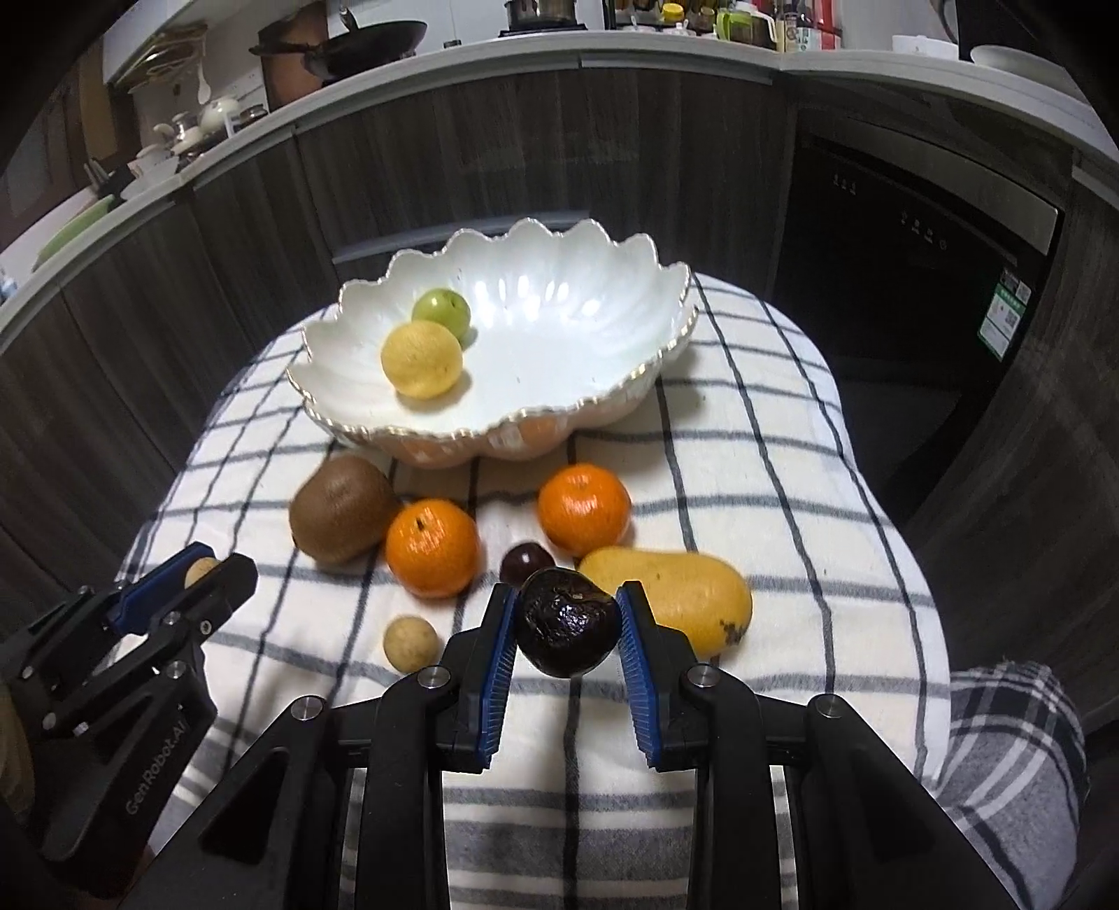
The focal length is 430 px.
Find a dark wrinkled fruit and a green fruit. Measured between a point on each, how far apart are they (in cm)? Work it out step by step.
Dark wrinkled fruit: pixel (565, 624), depth ≈ 10.2 cm
Green fruit: pixel (445, 308), depth ≈ 30.6 cm
Difference in the image plane ≈ 19.4 cm
Depth difference = 30.6 - 10.2 = 20.4 cm
Total distance = √(difference in the image plane² + depth difference²) = √(19.4² + 20.4²) = 28.2 cm
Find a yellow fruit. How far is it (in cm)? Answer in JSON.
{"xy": [697, 595], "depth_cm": 16.0}
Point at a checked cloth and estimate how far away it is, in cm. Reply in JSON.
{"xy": [736, 463], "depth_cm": 24.8}
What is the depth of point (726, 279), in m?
0.830
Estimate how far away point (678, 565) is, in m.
0.173
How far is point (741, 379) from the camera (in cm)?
29.7
